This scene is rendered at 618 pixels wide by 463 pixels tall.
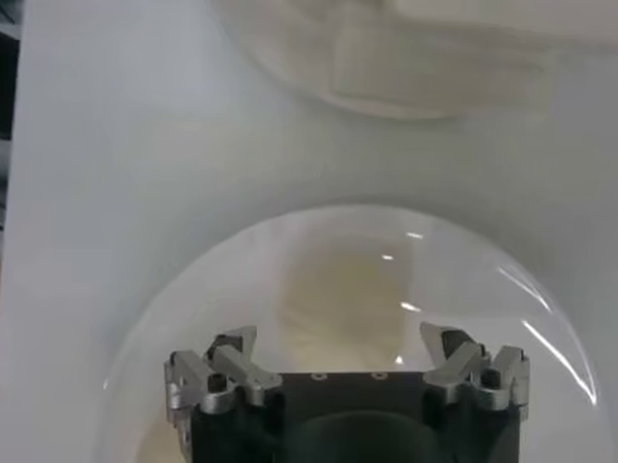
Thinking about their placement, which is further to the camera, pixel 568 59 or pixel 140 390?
pixel 568 59

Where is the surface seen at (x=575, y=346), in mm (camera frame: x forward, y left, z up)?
(247, -164, -71)

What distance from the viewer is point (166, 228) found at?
0.882ft

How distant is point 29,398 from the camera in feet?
0.865

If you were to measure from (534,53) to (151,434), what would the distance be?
13.83 inches

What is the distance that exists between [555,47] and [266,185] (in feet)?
0.716

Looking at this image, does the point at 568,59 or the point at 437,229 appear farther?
the point at 568,59

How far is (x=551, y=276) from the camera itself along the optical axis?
27.0 centimetres

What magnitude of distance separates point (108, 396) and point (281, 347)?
0.349ft

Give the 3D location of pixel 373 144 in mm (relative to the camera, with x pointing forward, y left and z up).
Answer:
(273, -42, 57)

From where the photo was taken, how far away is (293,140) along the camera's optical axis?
0.273 metres

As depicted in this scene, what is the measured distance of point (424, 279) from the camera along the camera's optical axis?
0.838 feet

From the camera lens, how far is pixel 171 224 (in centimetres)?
26.9

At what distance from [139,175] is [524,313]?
0.258 m

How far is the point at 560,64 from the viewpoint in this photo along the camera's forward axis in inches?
10.93

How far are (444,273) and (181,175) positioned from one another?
0.584 ft

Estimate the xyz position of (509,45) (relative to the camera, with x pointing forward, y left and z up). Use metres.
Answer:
(0.276, -0.135, 0.125)

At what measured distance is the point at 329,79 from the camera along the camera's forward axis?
273 millimetres

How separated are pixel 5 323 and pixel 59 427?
74 mm

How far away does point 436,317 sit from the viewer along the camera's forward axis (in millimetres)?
259
